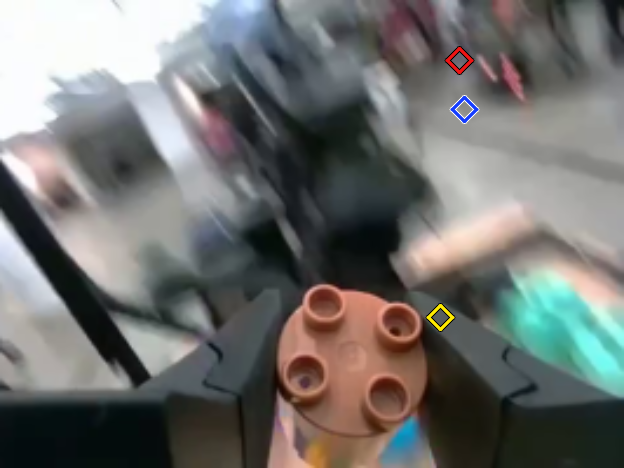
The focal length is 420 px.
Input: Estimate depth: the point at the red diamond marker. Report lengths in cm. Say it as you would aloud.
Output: four hundred ninety centimetres
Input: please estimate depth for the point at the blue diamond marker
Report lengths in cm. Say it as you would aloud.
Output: four hundred ninety-five centimetres
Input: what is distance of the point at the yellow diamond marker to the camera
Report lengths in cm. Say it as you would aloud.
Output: nine centimetres
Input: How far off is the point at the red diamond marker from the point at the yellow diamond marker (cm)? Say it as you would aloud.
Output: five hundred forty-eight centimetres
